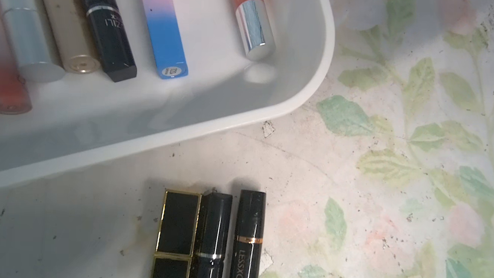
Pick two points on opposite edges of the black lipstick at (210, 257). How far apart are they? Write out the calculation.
True size ≈ 1.9 cm
Edges: (194, 255), (224, 259)
Size in pixels = √((224 - 194)² + (259 - 255)²) = 30 px
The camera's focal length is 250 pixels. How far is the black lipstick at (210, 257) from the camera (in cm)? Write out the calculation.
Distance = focal length · true size / size in pixels = 250 · 1.9 / 30 = 15.8 cm
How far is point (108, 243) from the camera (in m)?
0.165
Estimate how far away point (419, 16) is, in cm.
23.3
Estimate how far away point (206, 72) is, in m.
0.188
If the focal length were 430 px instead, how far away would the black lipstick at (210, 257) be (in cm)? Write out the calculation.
Distance = focal length · true size / size in pixels = 430 · 1.9 / 30 = 27.2 cm
